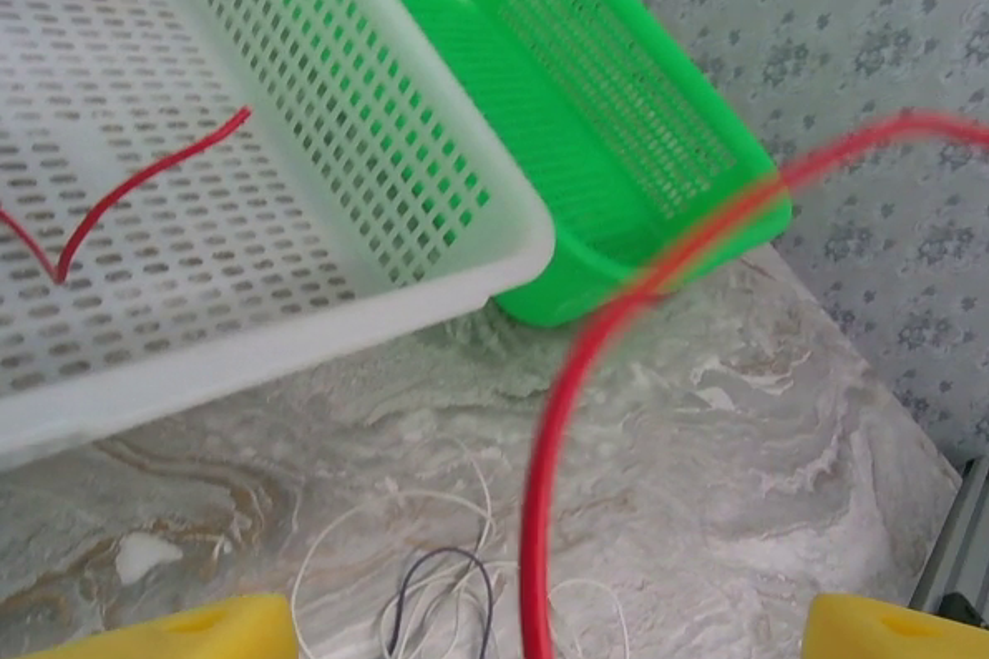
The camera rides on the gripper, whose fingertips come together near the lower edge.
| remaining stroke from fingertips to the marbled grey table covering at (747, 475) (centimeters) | 31 |
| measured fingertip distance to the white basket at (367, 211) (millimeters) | 299 |
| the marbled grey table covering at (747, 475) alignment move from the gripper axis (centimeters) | right: 14, then down: 18 |
